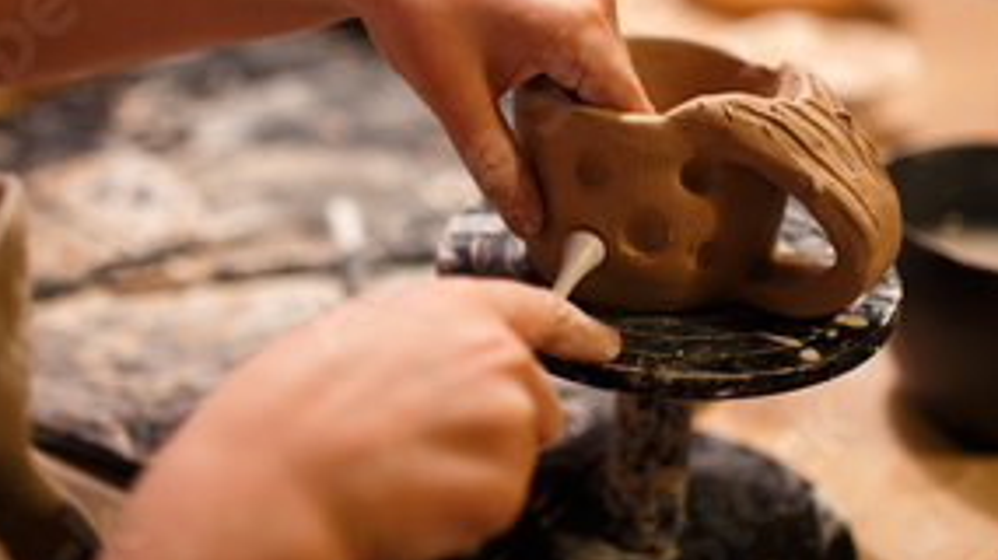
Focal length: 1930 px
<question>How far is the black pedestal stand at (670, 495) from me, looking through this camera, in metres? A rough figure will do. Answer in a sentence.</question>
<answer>The z-distance from the camera to the black pedestal stand at (670, 495) is 0.72 m.</answer>
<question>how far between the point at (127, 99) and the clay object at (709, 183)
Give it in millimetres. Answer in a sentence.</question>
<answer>The vector from the point at (127, 99) to the clay object at (709, 183) has a length of 487 mm.</answer>
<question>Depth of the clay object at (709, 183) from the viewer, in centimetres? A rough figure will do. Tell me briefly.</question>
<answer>The depth of the clay object at (709, 183) is 66 cm.</answer>
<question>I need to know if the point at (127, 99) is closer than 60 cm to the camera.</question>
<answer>Nope.</answer>
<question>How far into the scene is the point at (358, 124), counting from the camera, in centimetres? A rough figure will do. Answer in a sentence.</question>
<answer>The point at (358, 124) lies at roughly 104 cm from the camera.</answer>
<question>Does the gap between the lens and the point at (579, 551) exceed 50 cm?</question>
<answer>Yep.</answer>
